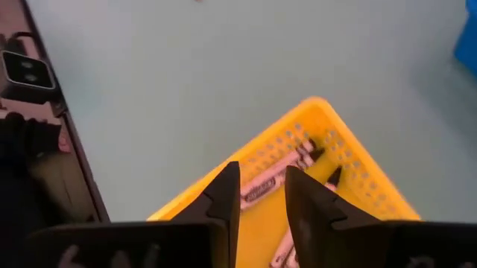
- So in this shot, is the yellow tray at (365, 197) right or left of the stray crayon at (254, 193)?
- Right
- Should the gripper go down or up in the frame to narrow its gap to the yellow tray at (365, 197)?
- Down
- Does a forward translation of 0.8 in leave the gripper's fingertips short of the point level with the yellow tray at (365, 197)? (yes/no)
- Yes
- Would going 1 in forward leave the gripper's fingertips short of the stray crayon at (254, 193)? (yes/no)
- Yes
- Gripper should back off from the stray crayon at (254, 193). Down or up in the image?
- Up
